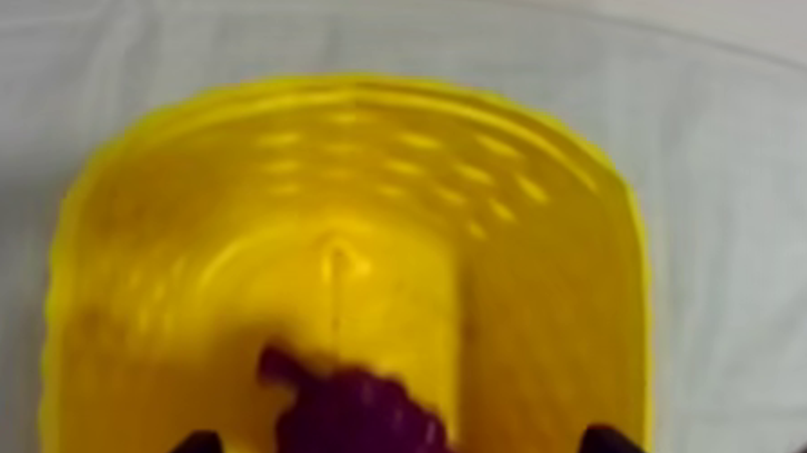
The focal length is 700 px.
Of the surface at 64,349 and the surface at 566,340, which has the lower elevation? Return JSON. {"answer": "surface at 566,340"}
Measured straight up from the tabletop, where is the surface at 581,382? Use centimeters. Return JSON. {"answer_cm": 7.4}
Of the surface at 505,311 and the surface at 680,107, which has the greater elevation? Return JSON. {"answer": "surface at 505,311"}
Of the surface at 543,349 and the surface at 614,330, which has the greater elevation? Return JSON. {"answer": "surface at 614,330"}
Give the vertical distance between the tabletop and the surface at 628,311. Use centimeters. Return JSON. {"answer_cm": 10.3}
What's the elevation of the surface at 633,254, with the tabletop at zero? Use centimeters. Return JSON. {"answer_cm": 11.0}
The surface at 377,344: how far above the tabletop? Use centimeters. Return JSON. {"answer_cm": 0.0}
